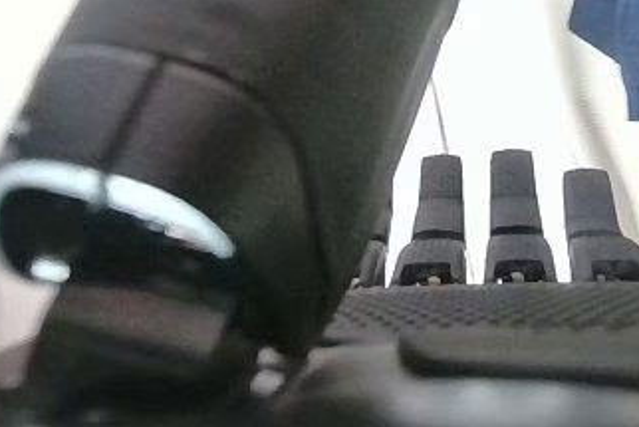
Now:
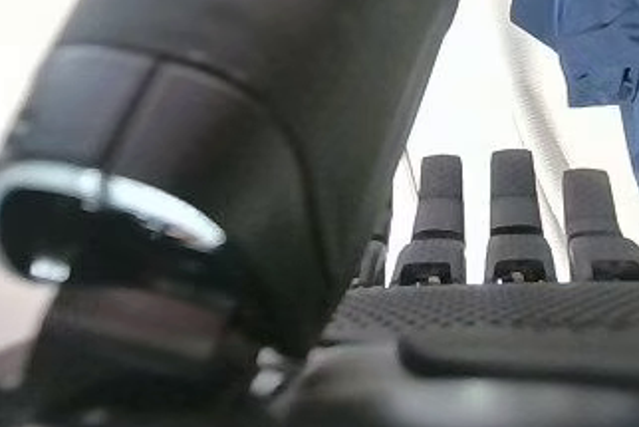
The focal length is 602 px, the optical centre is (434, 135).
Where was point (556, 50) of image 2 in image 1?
[617, 61]
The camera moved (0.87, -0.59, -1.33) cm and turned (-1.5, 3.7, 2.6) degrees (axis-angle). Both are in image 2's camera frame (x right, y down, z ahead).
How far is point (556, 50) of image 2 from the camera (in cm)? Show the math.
Match in image 1: (617, 61)
Lens distortion: small
With the camera's turn undone = (617, 61) rotated by (1.5, -3.7, -2.6) degrees = (572, 39)
Parallax in x = 572 − 556 = 16 px
Pixels from centre = 572 − 434 = 138 px
Depth = (focal length × move right − pixels from centre × move ahead) ÷ parallax = (602 × 0.87 − 138 × (-1.33)) ÷ 16 = (523.74 − (-183.54)) ÷ 16 = 707.28 ÷ 16 = 44.2 cm
